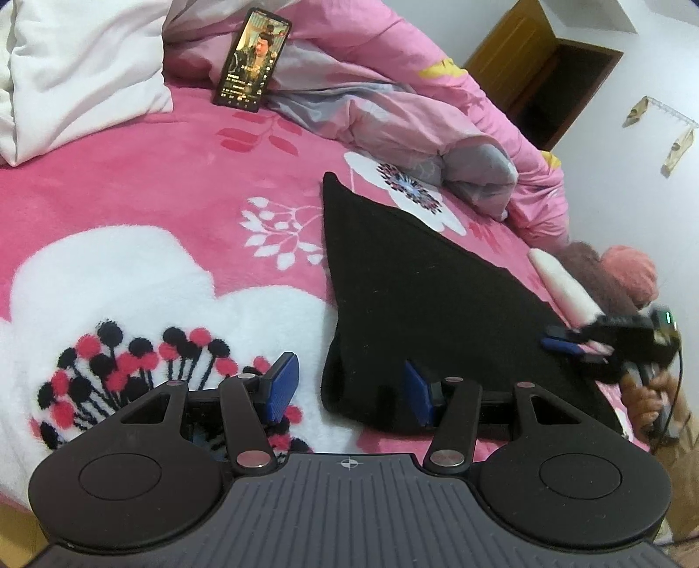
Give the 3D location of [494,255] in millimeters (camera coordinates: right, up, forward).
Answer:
(258, 57, 542)

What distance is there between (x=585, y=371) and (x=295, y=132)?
0.506 meters

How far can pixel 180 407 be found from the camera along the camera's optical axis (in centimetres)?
7.6

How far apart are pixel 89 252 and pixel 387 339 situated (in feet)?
0.558

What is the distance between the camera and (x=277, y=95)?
437 millimetres

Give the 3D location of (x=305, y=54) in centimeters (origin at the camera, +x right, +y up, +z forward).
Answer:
(-6.5, 34.2, 38.9)

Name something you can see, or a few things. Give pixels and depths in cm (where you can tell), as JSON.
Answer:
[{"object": "rumpled pink quilt", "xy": [393, 88], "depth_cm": 48.8}, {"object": "black garment", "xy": [415, 284], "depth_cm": 26.6}, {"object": "doorway", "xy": [546, 79], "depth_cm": 201.6}, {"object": "white pillow", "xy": [79, 66]}, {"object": "lit phone", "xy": [252, 57], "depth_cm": 35.2}, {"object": "white roll", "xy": [564, 284], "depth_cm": 60.7}]

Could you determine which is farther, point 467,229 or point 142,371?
point 467,229

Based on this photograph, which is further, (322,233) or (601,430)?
(322,233)

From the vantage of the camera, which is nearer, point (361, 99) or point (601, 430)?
point (601, 430)

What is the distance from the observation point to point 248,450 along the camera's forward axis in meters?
0.064

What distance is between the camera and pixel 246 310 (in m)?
0.157

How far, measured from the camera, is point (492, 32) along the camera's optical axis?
161.8cm

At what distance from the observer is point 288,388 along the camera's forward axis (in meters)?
0.123

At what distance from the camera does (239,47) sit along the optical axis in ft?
1.086

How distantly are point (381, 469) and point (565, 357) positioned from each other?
0.376 m

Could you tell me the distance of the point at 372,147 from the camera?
512 mm

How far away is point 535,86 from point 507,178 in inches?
98.70
